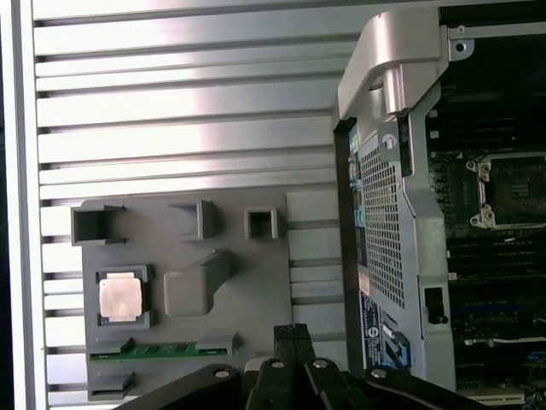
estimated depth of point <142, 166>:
14.4 in
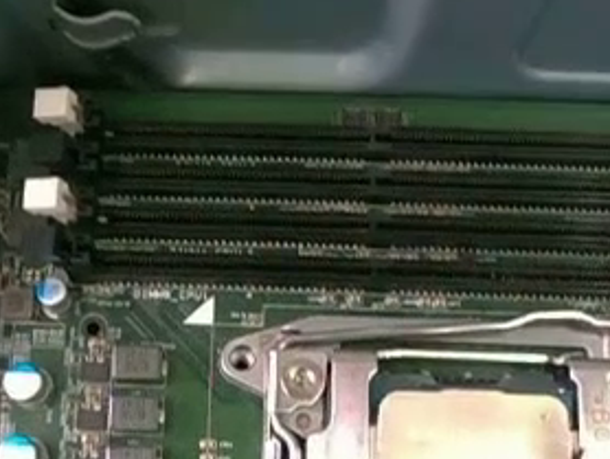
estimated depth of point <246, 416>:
7.0 in
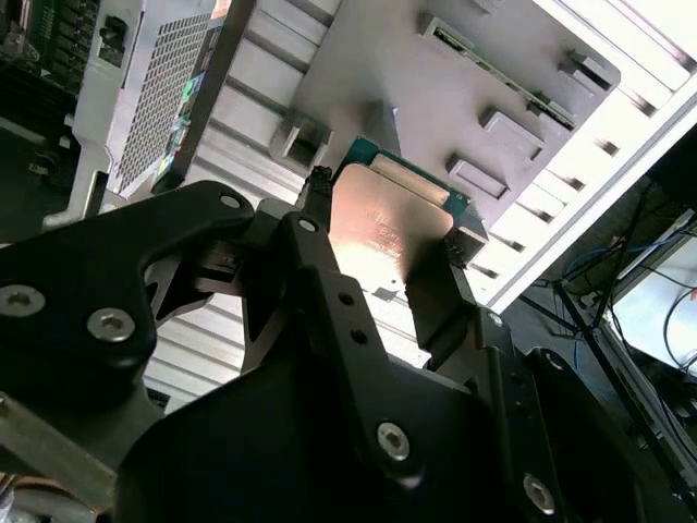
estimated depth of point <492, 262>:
17.6 in
